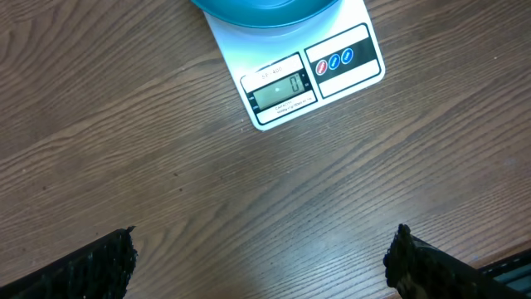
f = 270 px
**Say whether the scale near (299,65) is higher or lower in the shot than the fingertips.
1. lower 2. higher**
2.

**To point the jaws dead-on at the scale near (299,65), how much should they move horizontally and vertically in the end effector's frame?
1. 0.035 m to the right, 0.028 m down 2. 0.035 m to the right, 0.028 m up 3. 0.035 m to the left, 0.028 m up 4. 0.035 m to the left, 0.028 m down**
2.

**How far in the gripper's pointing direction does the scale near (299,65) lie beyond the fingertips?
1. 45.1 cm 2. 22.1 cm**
2.

